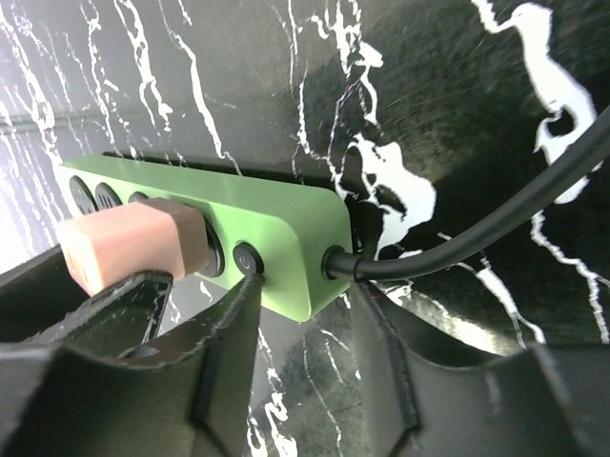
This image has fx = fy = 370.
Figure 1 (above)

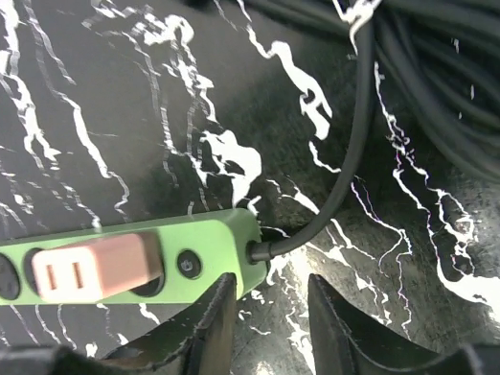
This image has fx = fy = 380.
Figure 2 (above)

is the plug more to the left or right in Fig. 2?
Left
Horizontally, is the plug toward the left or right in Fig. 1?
Left
